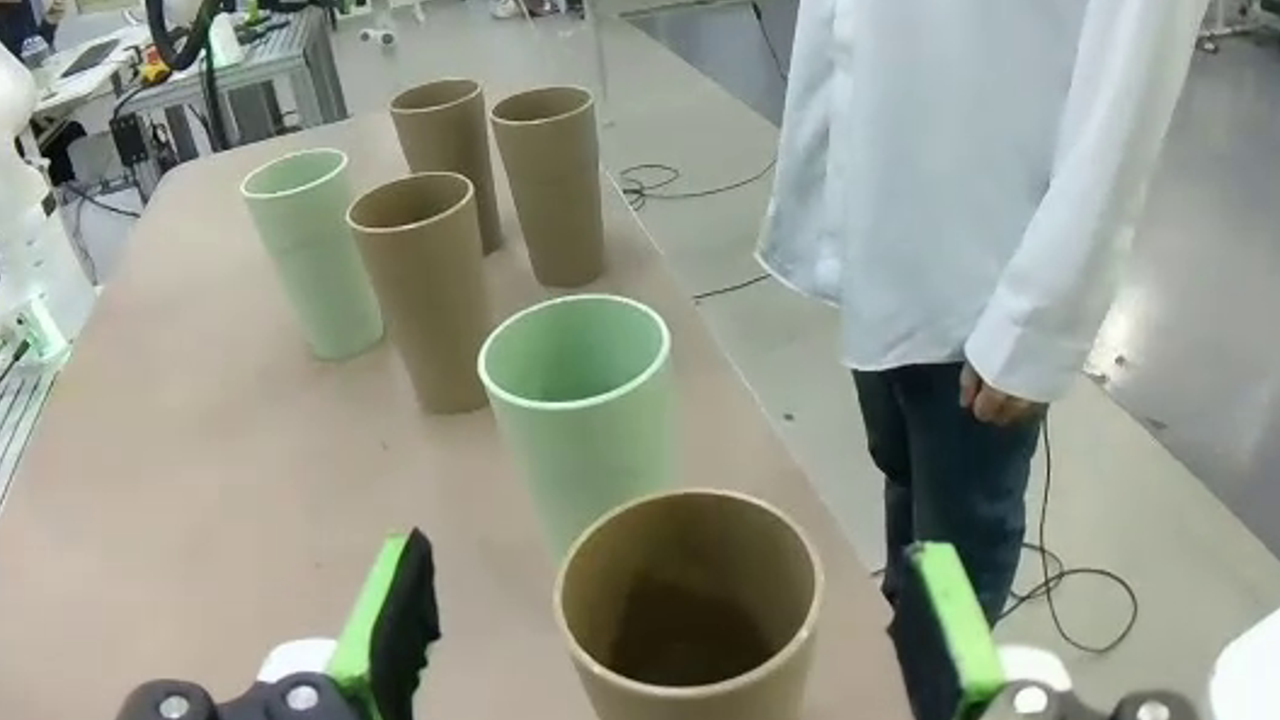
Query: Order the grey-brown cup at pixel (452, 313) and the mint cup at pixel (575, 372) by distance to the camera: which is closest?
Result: The mint cup
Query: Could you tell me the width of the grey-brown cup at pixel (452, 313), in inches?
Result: 2.8 in
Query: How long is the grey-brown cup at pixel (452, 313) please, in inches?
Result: 6.7 in
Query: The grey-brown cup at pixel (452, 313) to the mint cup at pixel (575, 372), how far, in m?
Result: 0.161 m
